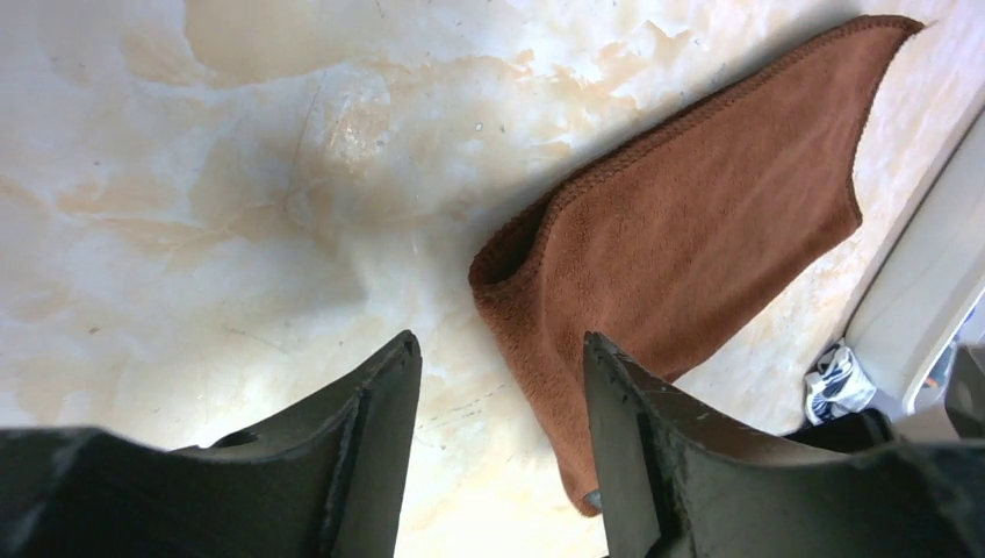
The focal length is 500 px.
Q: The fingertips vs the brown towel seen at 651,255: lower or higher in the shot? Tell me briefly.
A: The fingertips are lower in the shot.
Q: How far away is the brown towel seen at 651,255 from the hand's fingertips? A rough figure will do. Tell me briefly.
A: I'd put it at 4 in.
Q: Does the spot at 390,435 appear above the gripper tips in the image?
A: No.
